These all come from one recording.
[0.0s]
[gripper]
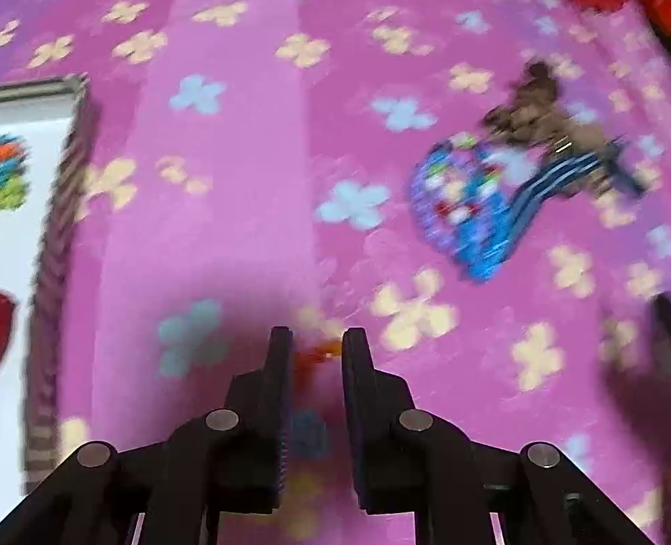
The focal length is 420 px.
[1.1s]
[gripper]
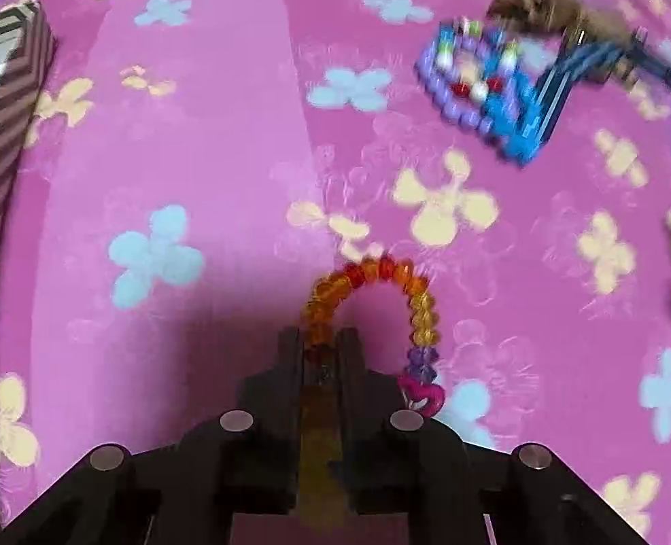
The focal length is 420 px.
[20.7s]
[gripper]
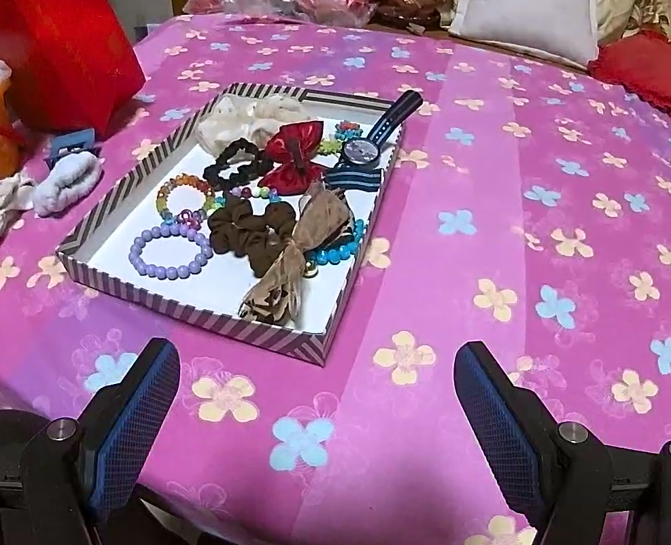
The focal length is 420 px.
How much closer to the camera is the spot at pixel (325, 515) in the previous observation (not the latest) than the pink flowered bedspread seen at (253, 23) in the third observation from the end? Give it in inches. 7.3 in
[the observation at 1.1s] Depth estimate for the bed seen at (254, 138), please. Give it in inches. 6.7 in
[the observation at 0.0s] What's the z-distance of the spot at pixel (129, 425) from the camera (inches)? 6.8 in
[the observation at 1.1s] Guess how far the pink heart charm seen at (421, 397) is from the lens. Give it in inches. 5.1 in
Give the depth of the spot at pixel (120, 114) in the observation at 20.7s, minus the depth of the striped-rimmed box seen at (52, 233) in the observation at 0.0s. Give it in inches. 13.6 in
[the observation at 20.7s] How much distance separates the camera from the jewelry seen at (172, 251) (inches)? 13.1 in
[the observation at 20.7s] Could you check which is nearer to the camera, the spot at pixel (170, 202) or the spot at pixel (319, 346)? the spot at pixel (319, 346)
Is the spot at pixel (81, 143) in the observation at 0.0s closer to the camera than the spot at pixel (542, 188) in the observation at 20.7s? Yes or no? yes
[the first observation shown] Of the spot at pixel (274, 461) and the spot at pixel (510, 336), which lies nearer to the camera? the spot at pixel (274, 461)
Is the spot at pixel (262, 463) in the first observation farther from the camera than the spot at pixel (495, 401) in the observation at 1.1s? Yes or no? no
